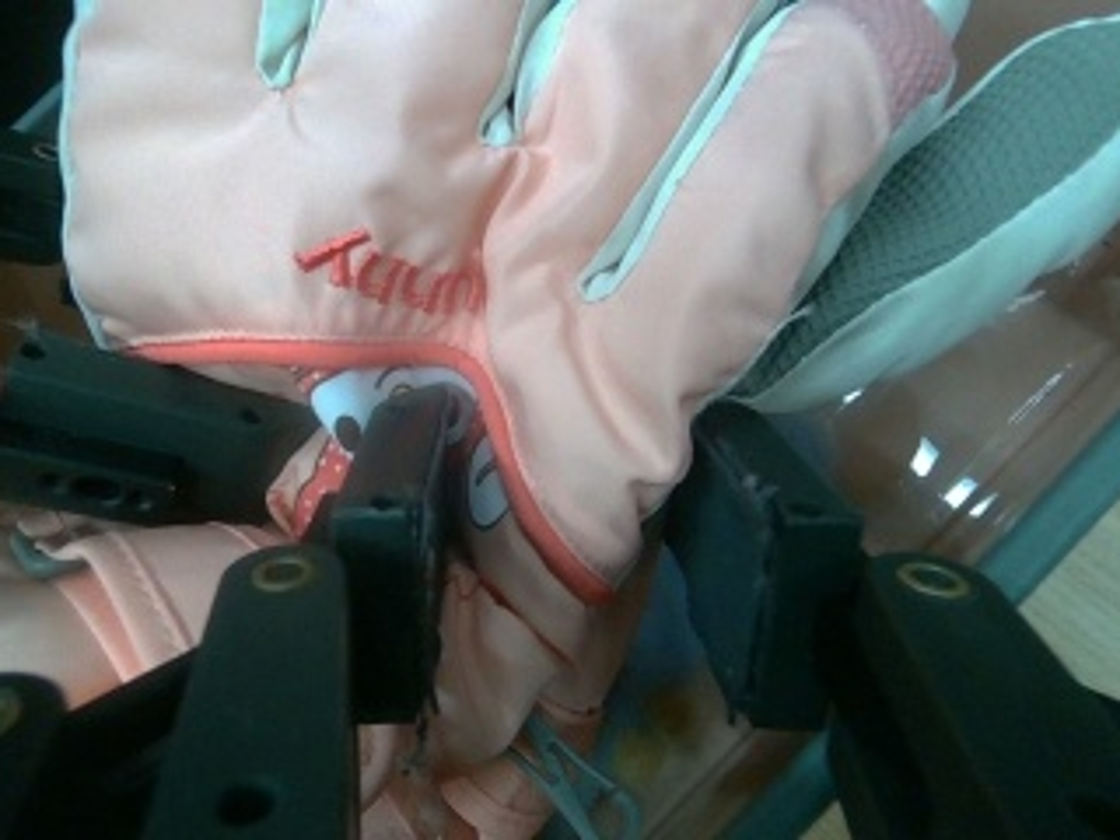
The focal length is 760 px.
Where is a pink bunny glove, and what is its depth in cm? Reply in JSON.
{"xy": [519, 194], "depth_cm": 9.2}
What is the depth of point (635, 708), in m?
0.16
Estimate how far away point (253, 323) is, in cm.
9.8
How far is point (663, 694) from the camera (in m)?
0.16
